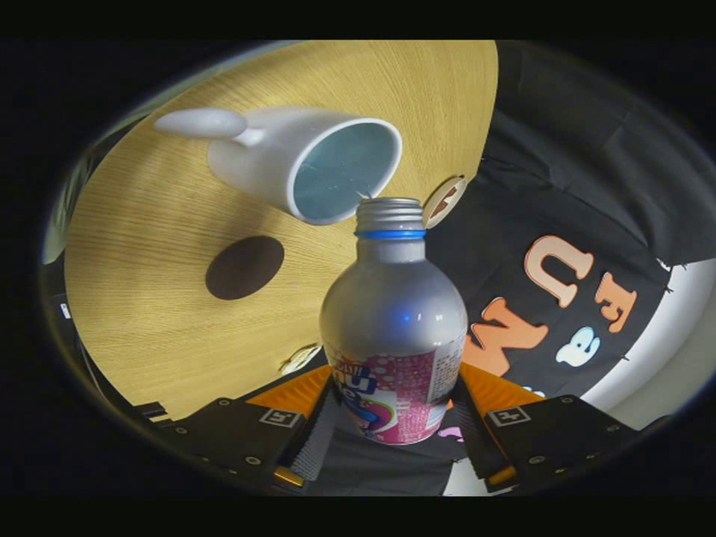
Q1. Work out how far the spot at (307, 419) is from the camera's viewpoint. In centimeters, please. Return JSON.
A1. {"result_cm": 7.9}

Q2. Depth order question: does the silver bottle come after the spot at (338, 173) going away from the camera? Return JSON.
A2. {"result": false}

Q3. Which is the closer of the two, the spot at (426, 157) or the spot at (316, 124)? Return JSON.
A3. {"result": "spot at (316, 124)"}

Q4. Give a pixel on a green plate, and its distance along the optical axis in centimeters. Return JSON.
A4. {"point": null, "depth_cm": null}

